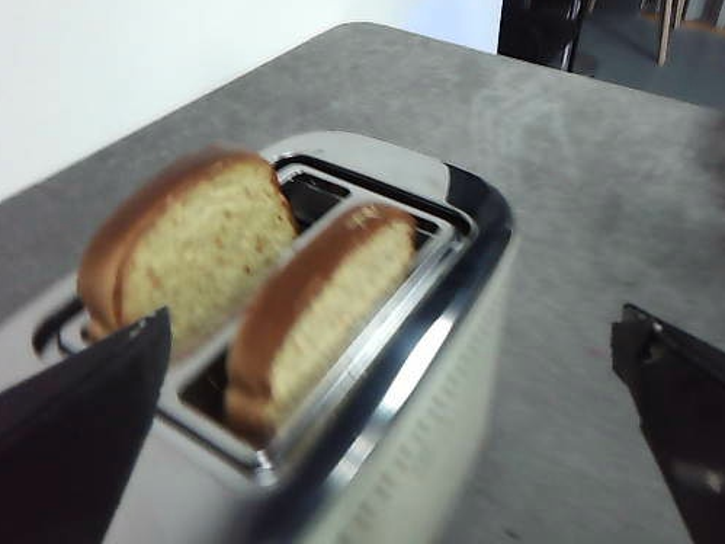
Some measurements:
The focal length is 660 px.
Prompt: To pan the camera from the bread @ <189, 252> toward the boxy cream toaster @ <356, 383>, which way should it turn, left or right?
a. right
b. left
Response: a

Prompt: For someone standing behind the camera and facing the same way, is the boxy cream toaster @ <356, 383> to their left or right of the bread @ <189, 252>?
a. right
b. left
Response: a

Prompt: Would the boxy cream toaster @ <356, 383> have a smaller row number than the bread @ <189, 252> in an image array where row 0 is the top?
a. yes
b. no
Response: b

